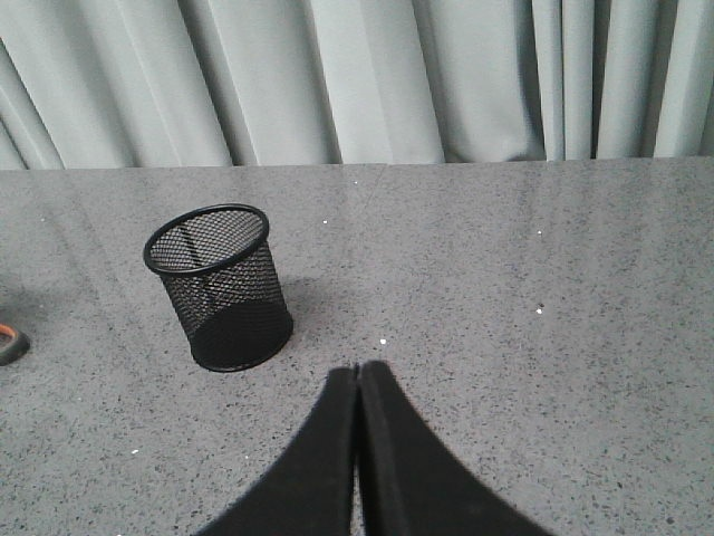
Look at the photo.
### In this picture, how far from the camera is the orange-lined handle at pixel (9, 343) in cm? Just the number.
46.7

### Let's figure out how wide the bucket at pixel (220, 286) is. Answer in cm. Just the number.
7.5

### Longest visible extent of the bucket at pixel (220, 286) in cm? Just the number.
12.6

